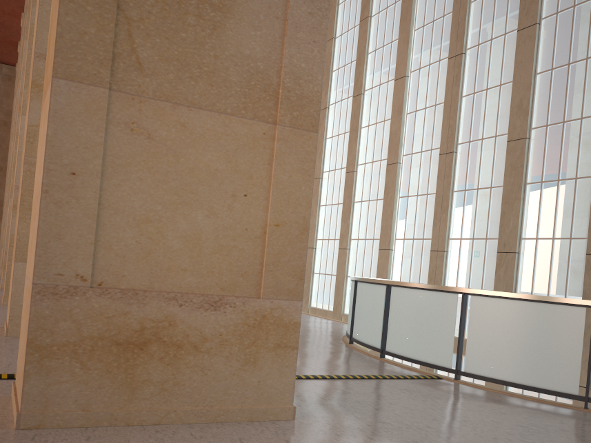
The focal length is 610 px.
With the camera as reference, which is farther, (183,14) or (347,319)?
(347,319)

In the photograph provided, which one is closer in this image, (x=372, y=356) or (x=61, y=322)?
(x=61, y=322)

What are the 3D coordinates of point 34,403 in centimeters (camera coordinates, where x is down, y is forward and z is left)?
(182, 607, 262)

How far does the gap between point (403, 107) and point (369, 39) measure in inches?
196

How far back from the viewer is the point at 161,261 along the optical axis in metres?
6.71

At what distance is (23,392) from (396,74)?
22000 mm

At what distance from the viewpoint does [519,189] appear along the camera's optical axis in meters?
18.5

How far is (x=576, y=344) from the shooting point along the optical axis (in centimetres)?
975

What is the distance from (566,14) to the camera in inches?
710

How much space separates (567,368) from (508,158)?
1054cm

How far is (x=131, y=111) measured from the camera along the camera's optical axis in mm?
6627

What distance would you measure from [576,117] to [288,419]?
13.8m

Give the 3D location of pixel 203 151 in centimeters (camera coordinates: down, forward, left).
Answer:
(-78, 695, 103)

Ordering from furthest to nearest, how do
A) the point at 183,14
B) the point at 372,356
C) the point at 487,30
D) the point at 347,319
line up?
the point at 347,319 > the point at 487,30 > the point at 372,356 > the point at 183,14

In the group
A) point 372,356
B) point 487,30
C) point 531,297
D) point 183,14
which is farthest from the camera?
point 487,30

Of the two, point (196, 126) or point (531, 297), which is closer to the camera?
point (196, 126)

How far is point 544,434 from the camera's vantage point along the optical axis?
25.0ft

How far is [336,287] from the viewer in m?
27.7

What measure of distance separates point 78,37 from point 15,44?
4905 centimetres

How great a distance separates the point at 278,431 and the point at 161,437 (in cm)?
132

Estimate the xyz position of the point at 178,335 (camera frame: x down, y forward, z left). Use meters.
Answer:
(1.26, 6.73, 1.29)

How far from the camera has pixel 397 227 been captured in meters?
24.3

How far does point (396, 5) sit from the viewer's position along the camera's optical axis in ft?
86.6
